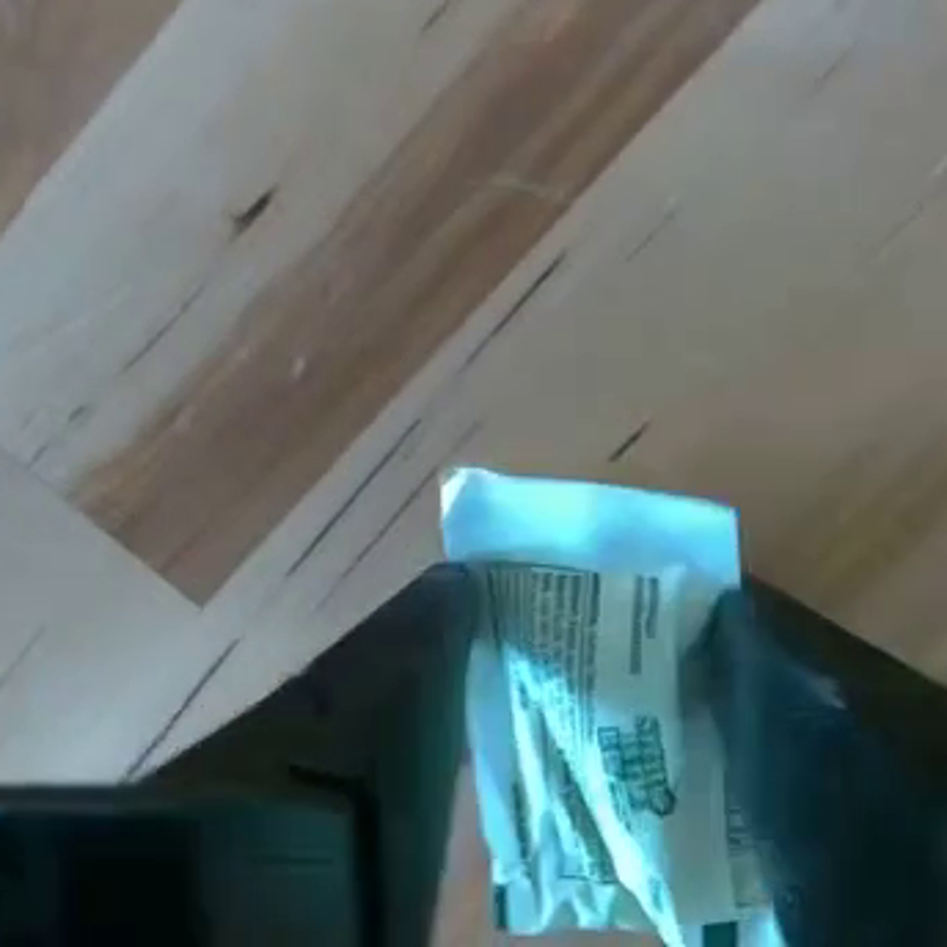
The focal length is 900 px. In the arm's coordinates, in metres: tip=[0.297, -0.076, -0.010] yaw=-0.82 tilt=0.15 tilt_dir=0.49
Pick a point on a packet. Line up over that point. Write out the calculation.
Packet: at (576, 642)
Going straight down, the gripper lands at: (598, 616)
Offset right in the picture ≈ -0.004 m
Offset up in the picture ≈ 0.001 m
Picture right, in the arm's axes = (cos(yaw), sin(yaw)) = (cos(-0.82), sin(-0.82)) = (0.682, -0.731)
Picture up, in the arm's axes = (-sin(yaw), cos(yaw)) = (0.731, 0.682)
Move = offset right × picture right + offset up × picture up = -0.004 × (0.682, -0.731) + 0.001 × (0.731, 0.682) = (-0.002, 0.004) m
Target = tip + move = (0.297, -0.076) + (-0.002, 0.004) = (0.295, -0.072) m
Distance to move = √((-0.002)² + 0.004²) = 0.004 m
Lined up before the move (within 0.02 m)? 0.004 < 0.02, so yes
